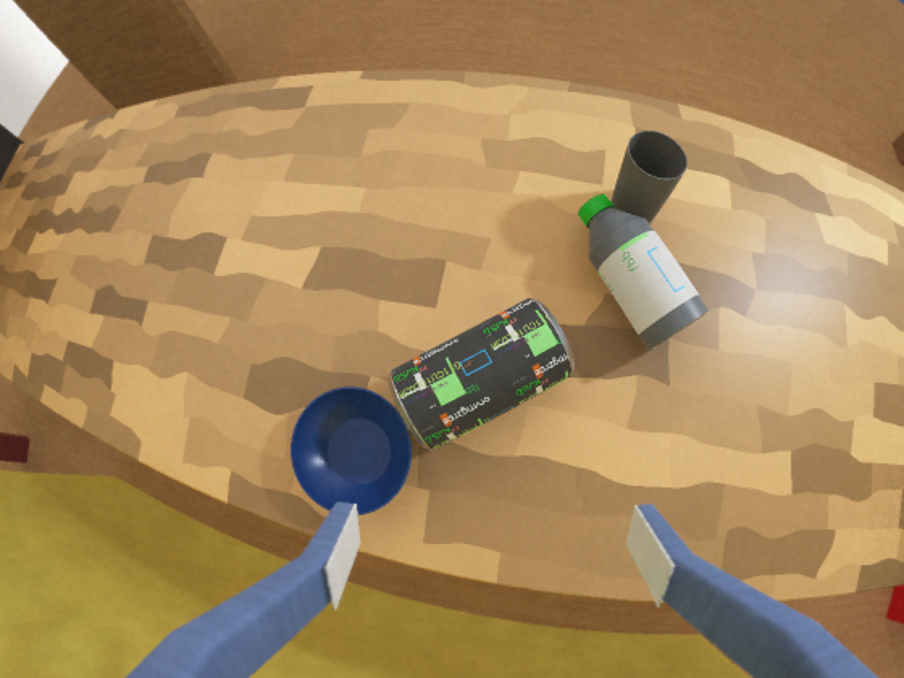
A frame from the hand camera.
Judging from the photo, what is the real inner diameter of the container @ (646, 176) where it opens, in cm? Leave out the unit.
4.8

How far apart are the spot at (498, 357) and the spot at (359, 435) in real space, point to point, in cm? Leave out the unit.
13.8

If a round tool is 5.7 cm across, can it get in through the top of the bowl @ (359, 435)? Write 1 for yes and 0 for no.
1

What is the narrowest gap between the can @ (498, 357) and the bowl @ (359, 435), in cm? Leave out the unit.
0.6

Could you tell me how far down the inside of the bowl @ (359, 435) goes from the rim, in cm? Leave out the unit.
2.5

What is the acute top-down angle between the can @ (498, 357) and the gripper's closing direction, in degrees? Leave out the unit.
29

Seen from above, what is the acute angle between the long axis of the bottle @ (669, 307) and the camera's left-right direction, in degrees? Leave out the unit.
62

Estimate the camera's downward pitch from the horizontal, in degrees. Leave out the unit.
74

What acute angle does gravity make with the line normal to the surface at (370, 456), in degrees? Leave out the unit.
0

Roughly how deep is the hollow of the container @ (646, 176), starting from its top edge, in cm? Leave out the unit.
7.9

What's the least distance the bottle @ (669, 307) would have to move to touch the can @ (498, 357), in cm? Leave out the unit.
6.1

